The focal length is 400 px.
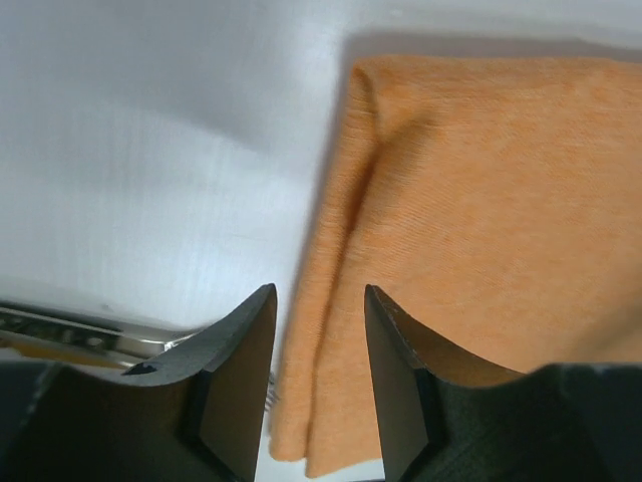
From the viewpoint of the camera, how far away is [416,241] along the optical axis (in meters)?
0.217

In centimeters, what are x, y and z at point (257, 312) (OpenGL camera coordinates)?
(-1.6, -1.7, -11.2)

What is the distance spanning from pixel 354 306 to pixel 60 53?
0.187 meters

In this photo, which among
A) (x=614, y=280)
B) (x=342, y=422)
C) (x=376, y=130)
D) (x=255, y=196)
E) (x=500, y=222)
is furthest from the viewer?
(x=342, y=422)

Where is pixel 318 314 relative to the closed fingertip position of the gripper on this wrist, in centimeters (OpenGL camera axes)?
(0.5, -2.2, -9.9)

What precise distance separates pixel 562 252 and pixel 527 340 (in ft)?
0.352

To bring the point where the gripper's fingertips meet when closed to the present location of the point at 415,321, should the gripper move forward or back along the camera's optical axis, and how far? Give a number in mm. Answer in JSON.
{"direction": "back", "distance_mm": 45}

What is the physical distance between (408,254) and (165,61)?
15.1 centimetres

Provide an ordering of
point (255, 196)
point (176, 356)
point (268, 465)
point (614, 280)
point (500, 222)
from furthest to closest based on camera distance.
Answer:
point (268, 465) → point (614, 280) → point (500, 222) → point (255, 196) → point (176, 356)

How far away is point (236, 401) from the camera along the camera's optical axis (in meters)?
0.086

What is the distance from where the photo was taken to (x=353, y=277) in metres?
0.230

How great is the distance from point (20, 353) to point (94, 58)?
0.169 m

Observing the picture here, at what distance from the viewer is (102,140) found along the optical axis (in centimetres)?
16.4

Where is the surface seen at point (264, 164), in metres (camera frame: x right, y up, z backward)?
(-0.023, 0.041, -0.186)

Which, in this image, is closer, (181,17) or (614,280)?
(181,17)

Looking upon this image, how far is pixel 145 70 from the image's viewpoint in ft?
0.495

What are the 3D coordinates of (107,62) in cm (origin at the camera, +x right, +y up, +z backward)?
(-7.6, 7.1, -14.7)

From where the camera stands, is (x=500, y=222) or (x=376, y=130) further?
(x=500, y=222)

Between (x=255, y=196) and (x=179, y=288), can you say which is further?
(x=179, y=288)

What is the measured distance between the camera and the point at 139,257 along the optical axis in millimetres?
206

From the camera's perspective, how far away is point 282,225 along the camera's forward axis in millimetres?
211

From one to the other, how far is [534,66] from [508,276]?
0.139 m

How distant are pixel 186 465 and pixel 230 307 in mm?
182

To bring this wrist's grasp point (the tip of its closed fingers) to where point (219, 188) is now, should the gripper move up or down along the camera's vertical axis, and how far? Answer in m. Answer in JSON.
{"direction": "up", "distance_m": 0.048}

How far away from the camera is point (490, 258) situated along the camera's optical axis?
0.245m

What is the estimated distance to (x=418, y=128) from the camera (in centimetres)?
16.9

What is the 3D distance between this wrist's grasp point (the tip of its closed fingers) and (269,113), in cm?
8.2
